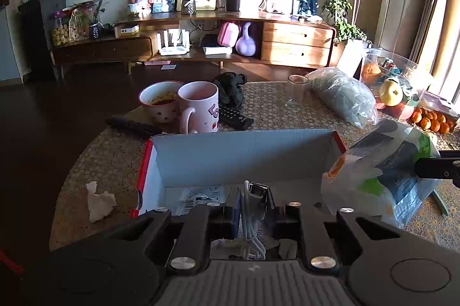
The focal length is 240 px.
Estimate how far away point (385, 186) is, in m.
0.170
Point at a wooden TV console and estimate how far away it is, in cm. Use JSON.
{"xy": [297, 43], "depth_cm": 163.4}
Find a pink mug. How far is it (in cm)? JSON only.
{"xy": [200, 107], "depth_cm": 44.7}
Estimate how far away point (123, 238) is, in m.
0.072
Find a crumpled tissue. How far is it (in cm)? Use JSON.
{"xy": [99, 201], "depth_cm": 31.7}
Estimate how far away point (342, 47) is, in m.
1.618
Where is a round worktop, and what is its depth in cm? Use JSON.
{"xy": [281, 111], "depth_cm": 59.6}
